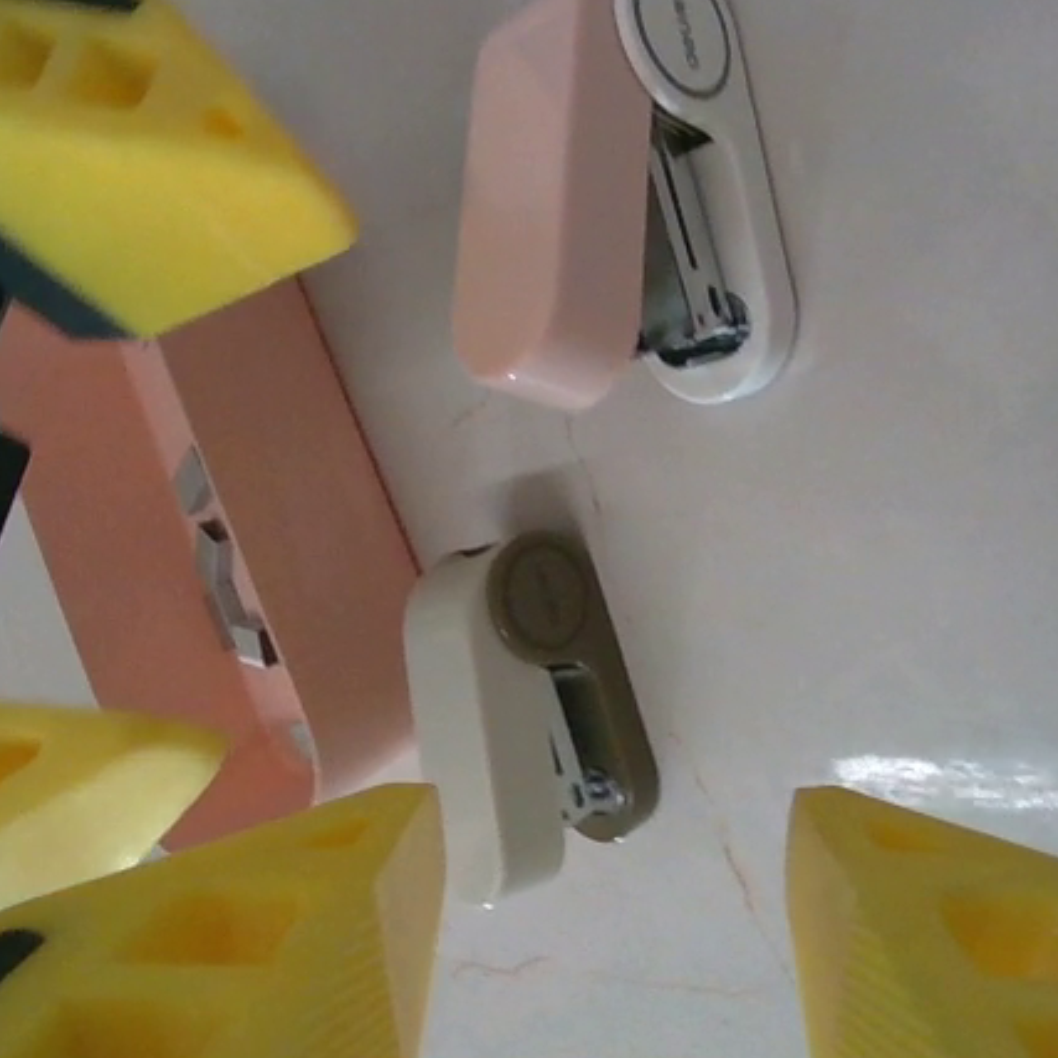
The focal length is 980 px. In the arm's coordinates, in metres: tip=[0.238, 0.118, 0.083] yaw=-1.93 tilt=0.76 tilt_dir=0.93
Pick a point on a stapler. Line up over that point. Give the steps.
Stapler: pixel (571, 184)
Spot straight below the gripper: (942, 609)
Offset right in the image ≈ -0.035 m
Offset up in the image ≈ 0.060 m
Image right, in the arm's axes = (cos(yaw), sin(yaw)) = (cos(-1.93), sin(-1.93)) = (-0.352, -0.936)
Image up, in the arm's axes = (-sin(yaw), cos(yaw)) = (0.936, -0.352)
Move = offset right × image right + offset up × image up = -0.035 × (-0.352, -0.936) + 0.060 × (0.936, -0.352) = (0.068, 0.012) m
Target = tip + move = (0.238, 0.118) + (0.068, 0.012) = (0.306, 0.130) m
Length of the move = √(0.068² + 0.012²) = 0.069 m
Lined up to begin with (within 0.02 m)? 0.069 ≥ 0.02, so no
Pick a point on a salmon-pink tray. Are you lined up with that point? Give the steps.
Salmon-pink tray: pixel (348, 556)
Spot straight below the gripper: (942, 609)
Offset right in the image ≈ -0.129 m
Offset up in the image ≈ -0.020 m (measured parallel to the ground, though from here the point appears above the landing spot)
Image right, in the arm's axes = (cos(yaw), sin(yaw)) = (cos(-1.93), sin(-1.93)) = (-0.352, -0.936)
Image up, in the arm's axes = (-sin(yaw), cos(yaw)) = (0.936, -0.352)
Move = offset right × image right + offset up × image up = -0.129 × (-0.352, -0.936) + (-0.020) × (0.936, -0.352) = (0.027, 0.128) m
Target = tip + move = (0.238, 0.118) + (0.027, 0.128) = (0.265, 0.246) m
Length of the move = √(0.027² + 0.128²) = 0.131 m
Lined up (within 0.02 m)? 0.131 ≥ 0.02, so no
